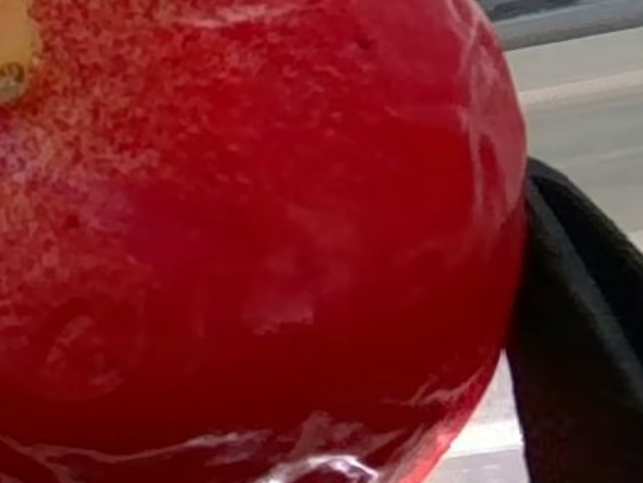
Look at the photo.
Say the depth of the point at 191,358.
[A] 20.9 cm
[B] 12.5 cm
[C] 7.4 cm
[C] 7.4 cm
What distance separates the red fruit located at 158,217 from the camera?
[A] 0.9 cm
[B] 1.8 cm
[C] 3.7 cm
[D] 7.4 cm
[D] 7.4 cm
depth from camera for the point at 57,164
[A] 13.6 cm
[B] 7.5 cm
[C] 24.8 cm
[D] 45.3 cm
[B] 7.5 cm
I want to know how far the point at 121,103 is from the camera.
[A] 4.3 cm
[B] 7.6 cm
[B] 7.6 cm
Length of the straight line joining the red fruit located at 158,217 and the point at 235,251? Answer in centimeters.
0.6 cm
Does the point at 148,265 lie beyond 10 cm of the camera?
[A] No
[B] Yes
[A] No
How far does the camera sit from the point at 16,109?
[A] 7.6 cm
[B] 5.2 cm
[A] 7.6 cm
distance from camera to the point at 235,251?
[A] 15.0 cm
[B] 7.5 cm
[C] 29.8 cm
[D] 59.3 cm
[B] 7.5 cm
